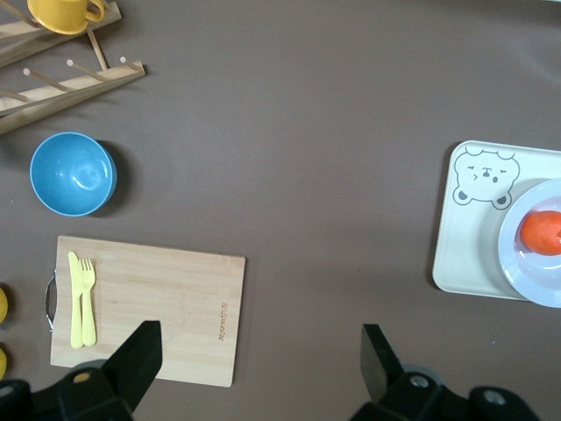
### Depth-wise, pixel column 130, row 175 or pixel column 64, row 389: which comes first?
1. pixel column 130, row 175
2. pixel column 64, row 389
2.

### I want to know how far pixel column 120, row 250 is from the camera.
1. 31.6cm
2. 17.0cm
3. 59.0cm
3.

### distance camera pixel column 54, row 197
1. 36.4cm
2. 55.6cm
2.

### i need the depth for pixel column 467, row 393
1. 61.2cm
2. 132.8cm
1.

